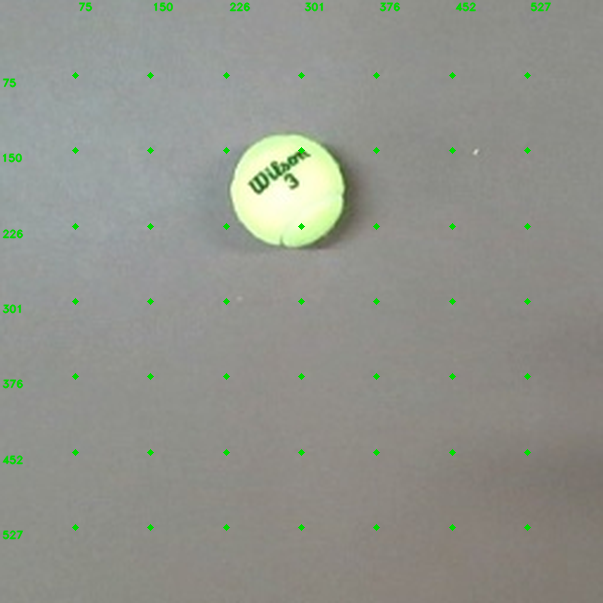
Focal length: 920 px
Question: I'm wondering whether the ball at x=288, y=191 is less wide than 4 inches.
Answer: Yes.

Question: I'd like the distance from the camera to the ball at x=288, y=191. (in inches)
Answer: Depth: 21.4 inches.

